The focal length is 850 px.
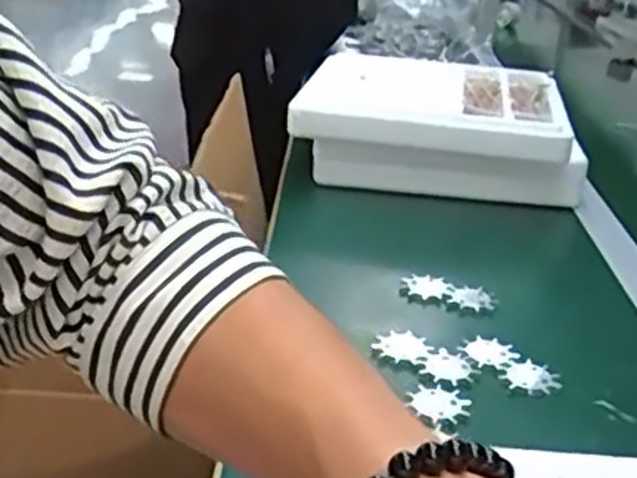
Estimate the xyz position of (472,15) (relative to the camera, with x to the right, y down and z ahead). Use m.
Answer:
(0.308, -0.447, 1.680)

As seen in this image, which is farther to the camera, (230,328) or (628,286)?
(628,286)

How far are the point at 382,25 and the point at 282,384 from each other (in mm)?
1357

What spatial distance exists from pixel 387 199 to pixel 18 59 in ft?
2.035

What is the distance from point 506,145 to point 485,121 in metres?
0.032

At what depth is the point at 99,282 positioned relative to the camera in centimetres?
34.3

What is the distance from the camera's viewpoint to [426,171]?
0.867 m

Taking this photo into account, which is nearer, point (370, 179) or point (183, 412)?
point (183, 412)

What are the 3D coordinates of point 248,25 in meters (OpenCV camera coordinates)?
(-0.101, -0.309, 1.236)

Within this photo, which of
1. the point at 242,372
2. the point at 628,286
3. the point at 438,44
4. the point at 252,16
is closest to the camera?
the point at 242,372

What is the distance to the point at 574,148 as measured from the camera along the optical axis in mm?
820

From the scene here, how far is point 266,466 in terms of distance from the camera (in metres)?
0.300

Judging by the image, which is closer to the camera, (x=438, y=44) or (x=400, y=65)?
(x=400, y=65)

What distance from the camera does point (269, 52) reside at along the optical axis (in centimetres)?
126.0

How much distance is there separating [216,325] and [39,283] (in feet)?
0.214

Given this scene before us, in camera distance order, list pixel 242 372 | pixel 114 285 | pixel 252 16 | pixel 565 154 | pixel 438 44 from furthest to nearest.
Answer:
pixel 438 44 > pixel 252 16 > pixel 565 154 > pixel 114 285 > pixel 242 372

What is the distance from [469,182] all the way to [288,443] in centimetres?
61.7

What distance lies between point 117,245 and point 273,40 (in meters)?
0.977

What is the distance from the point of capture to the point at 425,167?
86.2cm

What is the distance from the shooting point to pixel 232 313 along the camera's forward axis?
32.3 centimetres

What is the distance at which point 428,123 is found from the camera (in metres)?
0.839

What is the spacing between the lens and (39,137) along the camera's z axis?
313 mm

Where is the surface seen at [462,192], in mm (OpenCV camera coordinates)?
(149, -48, 876)
